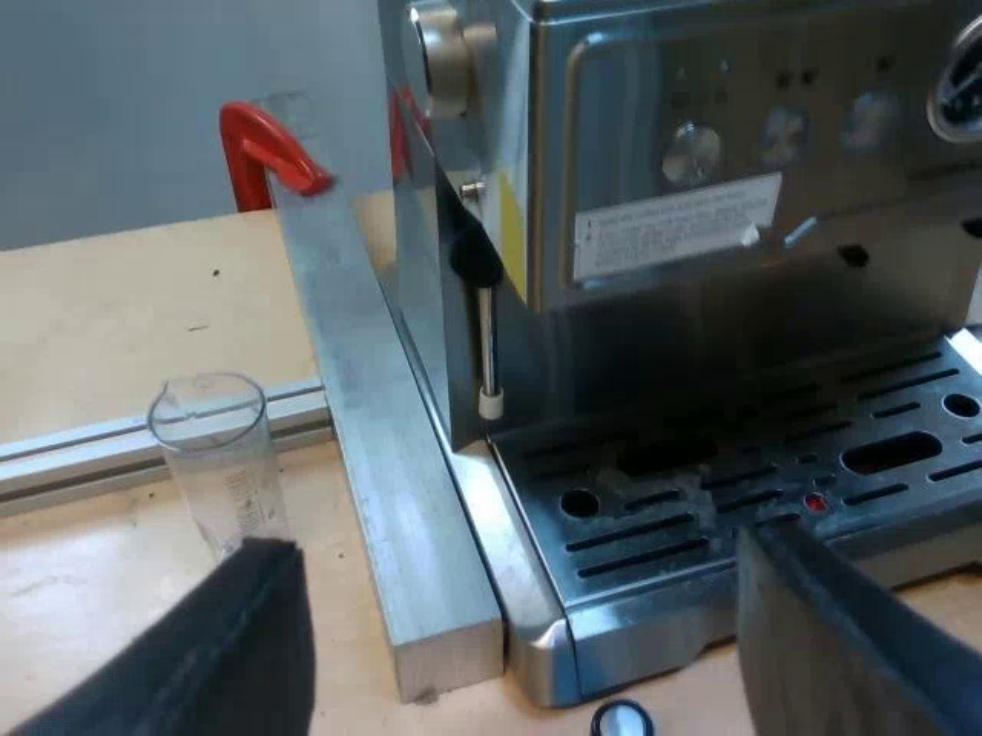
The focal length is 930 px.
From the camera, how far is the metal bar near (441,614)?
42.3 centimeters
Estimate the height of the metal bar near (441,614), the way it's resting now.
5.2 centimeters
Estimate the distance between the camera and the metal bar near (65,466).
52.8 centimeters
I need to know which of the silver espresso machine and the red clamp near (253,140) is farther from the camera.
the red clamp
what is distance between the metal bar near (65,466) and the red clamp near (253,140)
30.8 centimeters
